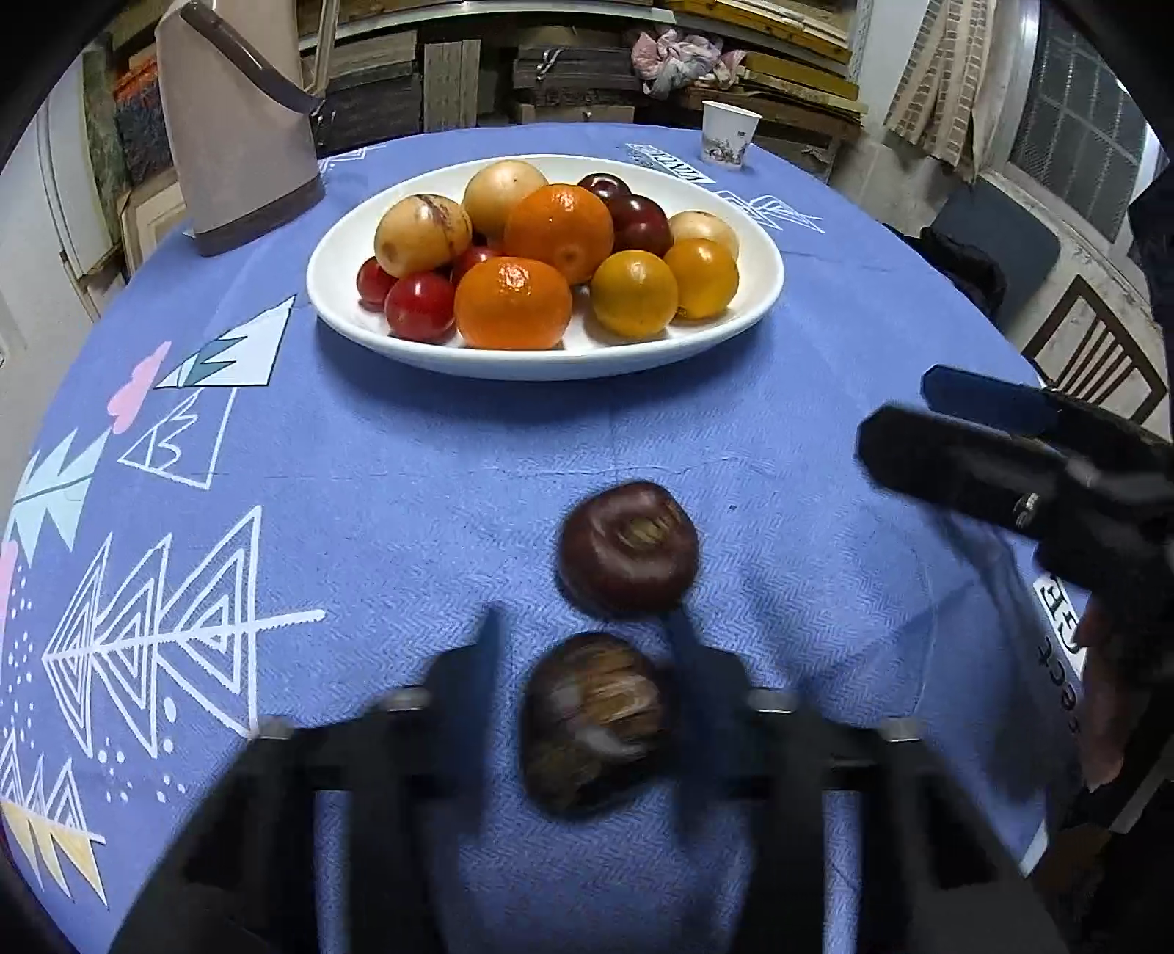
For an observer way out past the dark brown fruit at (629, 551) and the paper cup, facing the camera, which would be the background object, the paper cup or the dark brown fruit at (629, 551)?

The dark brown fruit.

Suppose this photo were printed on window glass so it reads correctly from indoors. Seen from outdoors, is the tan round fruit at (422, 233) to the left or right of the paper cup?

Right.

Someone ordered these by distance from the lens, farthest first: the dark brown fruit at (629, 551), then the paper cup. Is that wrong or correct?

Wrong.

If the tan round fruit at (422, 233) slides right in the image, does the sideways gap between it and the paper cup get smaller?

Yes.

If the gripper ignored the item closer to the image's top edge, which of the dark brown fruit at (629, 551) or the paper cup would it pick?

The dark brown fruit.

